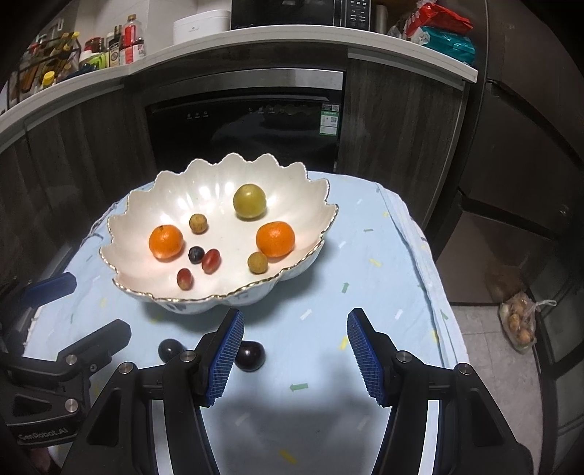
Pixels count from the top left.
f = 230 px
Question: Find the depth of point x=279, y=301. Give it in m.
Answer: roughly 0.223 m

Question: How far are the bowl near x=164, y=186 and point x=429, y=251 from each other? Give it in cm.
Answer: roughly 40.7 cm

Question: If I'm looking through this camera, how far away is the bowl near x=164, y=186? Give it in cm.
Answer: roughly 29.7 cm

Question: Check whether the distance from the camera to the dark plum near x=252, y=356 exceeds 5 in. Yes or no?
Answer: yes

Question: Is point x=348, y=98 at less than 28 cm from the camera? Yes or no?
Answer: no

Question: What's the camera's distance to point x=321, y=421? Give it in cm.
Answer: roughly 13.7 cm

